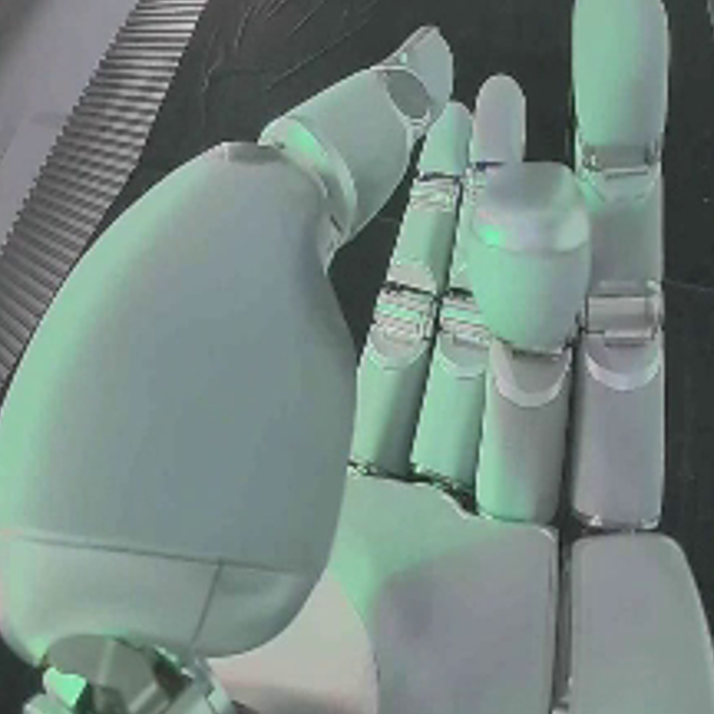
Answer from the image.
From the viewpoint of this photo, the spot at pixel (117, 71) is 1216 millimeters away.
Relative to the camera, the spot at pixel (689, 358) sits at a depth of 639 millimeters.
The spot at pixel (315, 57) is at a depth of 961 millimeters.
The depth of the spot at pixel (38, 213) is 1123 millimeters.
A string stretched from the spot at pixel (38, 213) to the spot at pixel (692, 41) would measure 1785 millimeters.
